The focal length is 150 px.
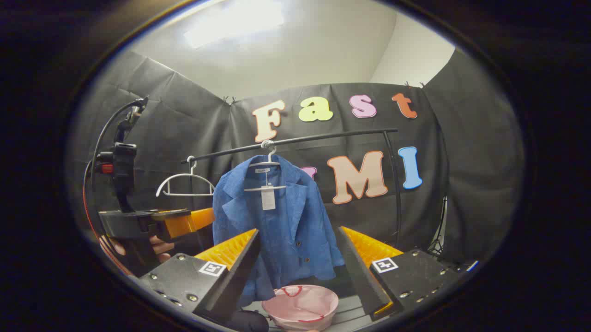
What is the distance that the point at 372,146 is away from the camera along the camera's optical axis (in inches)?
33.28

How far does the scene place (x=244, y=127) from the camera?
42.51 inches

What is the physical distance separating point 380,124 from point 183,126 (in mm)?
1311

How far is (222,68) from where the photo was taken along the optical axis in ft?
3.827

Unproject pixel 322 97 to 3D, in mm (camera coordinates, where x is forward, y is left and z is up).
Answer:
(1001, -200, 623)

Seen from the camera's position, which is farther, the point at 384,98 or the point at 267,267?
the point at 384,98

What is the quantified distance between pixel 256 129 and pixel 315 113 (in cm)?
45.2

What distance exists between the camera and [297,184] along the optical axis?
0.528 meters

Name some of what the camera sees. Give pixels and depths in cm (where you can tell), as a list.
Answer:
- black rail (295, 140): 53.7 cm
- white hanger (264, 162)
- pink hamper (302, 306)
- blue jacket (277, 221): 50.5 cm

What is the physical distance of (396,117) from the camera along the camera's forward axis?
861 millimetres

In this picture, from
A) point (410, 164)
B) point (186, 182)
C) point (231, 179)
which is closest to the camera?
point (231, 179)

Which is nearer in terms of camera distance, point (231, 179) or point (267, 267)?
point (231, 179)

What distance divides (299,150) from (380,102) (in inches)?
30.58

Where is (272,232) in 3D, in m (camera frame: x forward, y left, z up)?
(0.493, 0.090, -0.264)

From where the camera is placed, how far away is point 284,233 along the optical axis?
0.512m

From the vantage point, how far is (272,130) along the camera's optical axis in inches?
39.83

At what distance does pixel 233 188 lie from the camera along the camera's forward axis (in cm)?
38.1

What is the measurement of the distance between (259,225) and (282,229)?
104 millimetres
